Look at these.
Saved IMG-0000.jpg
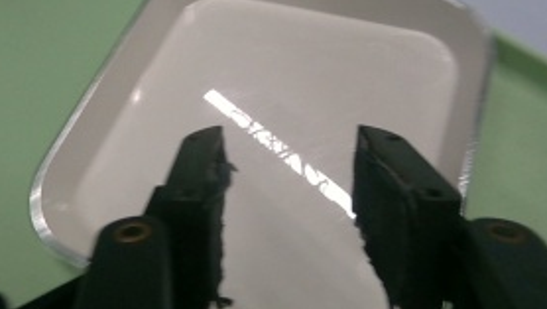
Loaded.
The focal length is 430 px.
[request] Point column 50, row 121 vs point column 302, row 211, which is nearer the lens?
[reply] point column 302, row 211
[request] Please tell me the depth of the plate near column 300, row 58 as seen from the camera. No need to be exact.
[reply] 19 cm
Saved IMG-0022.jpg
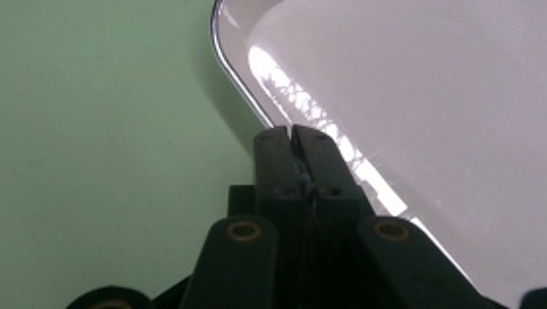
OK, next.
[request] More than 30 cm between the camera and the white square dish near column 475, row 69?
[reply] no
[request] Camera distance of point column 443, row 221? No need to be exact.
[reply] 12 cm
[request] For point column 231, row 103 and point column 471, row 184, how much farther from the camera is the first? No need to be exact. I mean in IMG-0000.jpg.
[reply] 3 cm
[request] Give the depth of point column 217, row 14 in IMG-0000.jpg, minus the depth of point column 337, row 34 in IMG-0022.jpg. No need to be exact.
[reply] 7 cm
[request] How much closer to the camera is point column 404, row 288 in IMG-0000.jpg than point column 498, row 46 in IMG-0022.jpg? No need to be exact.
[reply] 6 cm
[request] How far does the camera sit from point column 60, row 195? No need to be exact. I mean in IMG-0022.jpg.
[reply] 13 cm
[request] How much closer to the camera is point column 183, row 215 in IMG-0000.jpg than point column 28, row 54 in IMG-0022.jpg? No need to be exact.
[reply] 8 cm
